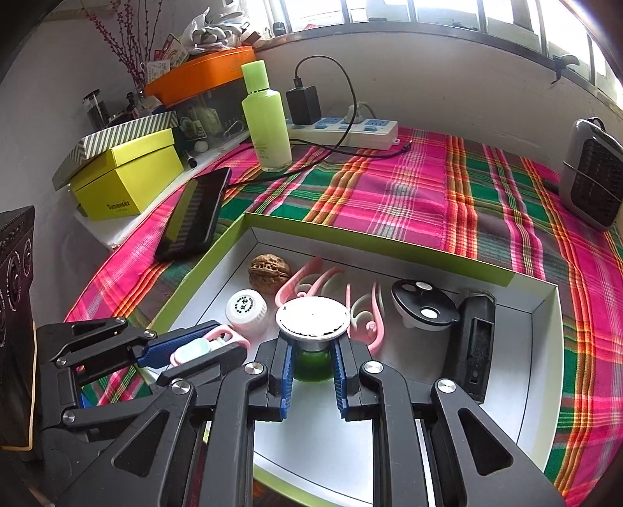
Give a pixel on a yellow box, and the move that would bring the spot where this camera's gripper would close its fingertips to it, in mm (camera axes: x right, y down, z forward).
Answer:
[129,179], offset (-298, -171, 166)

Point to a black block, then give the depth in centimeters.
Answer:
[473,343], 10.0 centimeters

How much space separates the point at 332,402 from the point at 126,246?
33.6 cm

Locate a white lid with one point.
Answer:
(312, 324)

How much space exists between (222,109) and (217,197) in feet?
1.02

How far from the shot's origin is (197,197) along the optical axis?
0.28 m

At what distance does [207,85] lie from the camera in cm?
34.5

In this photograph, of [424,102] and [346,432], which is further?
[424,102]

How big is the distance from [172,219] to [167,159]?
20.3cm

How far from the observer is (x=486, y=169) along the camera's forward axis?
246 mm

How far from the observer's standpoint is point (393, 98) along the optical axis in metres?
0.39

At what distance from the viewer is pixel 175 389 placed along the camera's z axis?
0.06m

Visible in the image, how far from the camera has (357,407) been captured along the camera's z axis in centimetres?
6.6

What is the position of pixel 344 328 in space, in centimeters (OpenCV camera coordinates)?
(1.5, 2.9, 10.0)

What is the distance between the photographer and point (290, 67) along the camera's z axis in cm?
42.3

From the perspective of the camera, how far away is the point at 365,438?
0.10 meters

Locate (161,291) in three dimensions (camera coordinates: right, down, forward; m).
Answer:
(-0.145, 0.029, 0.201)

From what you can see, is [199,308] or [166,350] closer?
[166,350]

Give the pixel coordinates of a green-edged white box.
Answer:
(545, 390)

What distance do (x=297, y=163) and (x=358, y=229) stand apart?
6.61 inches

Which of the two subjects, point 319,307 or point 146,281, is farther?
point 146,281
